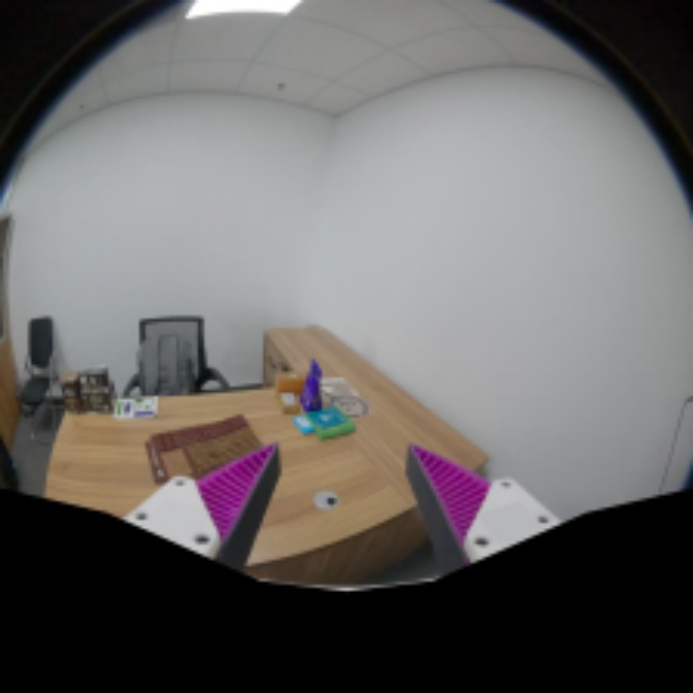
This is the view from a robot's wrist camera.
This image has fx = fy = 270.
Question: Length of the straight line joining point (378, 428) and point (202, 208) in centimeters?
Answer: 185.4 cm

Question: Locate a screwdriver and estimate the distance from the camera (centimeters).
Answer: No screwdriver in view

Question: Estimate depth: point (549, 437). (in centimeters)
Answer: 74.7 cm

Question: What's the depth to the black office chair at (202, 351) in centimeters?
Answer: 141.8 cm

